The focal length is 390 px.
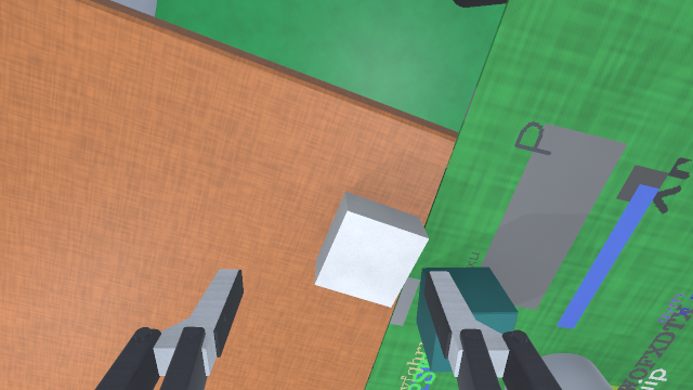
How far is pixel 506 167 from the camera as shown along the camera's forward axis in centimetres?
20.8

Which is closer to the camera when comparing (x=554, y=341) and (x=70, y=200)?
(x=70, y=200)

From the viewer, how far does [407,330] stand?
0.25m

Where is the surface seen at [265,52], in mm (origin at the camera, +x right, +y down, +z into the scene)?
(-213, -376, 1026)

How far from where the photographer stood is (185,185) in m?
0.21

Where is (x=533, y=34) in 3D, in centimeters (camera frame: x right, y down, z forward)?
(8.7, -7.5, 18.1)

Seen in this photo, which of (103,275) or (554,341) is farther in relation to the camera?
(554,341)

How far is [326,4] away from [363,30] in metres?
0.11

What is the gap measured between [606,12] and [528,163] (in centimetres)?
7.6

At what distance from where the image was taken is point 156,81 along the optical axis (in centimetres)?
18.5

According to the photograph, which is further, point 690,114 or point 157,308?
point 157,308

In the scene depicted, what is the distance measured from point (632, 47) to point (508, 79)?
0.06m

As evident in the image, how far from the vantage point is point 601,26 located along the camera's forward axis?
0.18 metres

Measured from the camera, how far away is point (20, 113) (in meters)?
0.19

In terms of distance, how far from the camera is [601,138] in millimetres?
203

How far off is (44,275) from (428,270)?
22.4 centimetres

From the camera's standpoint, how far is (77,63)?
0.18m
